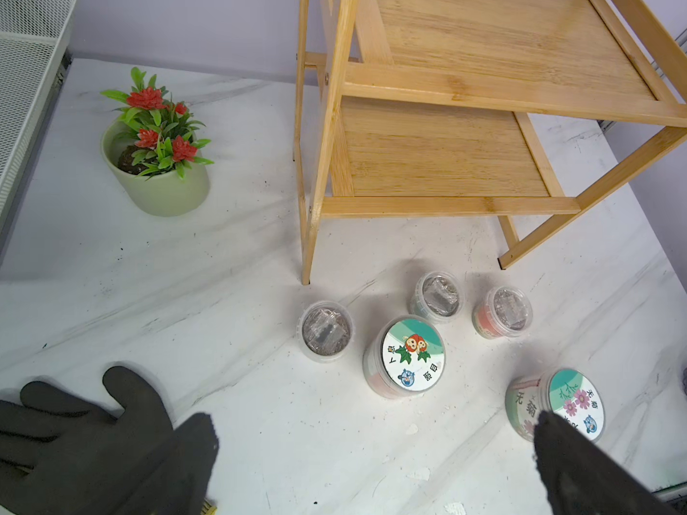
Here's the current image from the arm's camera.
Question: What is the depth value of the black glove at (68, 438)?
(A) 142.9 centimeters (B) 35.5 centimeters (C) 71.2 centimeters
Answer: B

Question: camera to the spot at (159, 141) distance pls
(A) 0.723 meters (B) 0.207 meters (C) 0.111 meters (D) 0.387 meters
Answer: D

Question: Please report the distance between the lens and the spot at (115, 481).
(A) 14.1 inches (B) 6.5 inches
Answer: A

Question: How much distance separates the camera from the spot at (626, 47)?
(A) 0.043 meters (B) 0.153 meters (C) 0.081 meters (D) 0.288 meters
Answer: D

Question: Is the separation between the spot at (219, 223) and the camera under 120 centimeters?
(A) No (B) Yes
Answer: B

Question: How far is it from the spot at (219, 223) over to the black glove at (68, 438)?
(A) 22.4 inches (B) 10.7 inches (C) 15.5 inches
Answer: B

